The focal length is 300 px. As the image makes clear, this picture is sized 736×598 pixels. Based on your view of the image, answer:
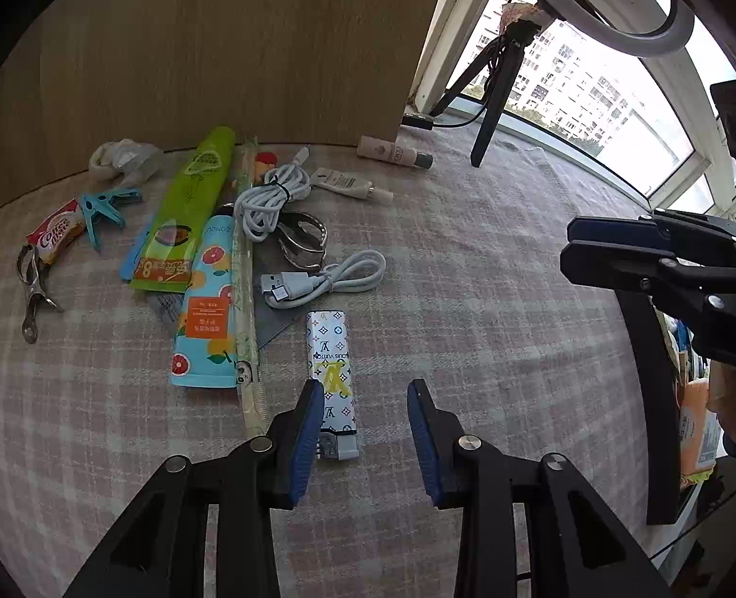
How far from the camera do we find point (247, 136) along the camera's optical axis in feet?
0.719

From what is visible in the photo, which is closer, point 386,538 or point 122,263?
point 386,538

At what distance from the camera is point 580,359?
210mm

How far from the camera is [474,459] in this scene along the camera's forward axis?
0.218ft

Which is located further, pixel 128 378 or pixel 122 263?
pixel 122 263

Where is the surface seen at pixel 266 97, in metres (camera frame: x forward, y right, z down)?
(0.195, -0.085, -0.171)

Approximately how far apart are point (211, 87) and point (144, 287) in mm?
172

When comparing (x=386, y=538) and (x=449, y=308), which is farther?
(x=449, y=308)

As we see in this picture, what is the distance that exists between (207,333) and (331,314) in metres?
0.069

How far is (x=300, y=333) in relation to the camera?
163 mm

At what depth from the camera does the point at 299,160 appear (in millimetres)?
188

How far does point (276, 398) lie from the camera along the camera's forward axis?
0.143 metres

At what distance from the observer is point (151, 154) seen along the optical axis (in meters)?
0.168

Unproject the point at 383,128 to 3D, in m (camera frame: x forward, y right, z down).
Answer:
(0.244, 0.014, -0.160)

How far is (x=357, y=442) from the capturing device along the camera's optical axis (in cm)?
14.2

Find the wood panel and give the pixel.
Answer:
(229, 58)

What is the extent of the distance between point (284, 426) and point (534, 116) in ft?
1.915

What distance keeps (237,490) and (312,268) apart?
137 millimetres
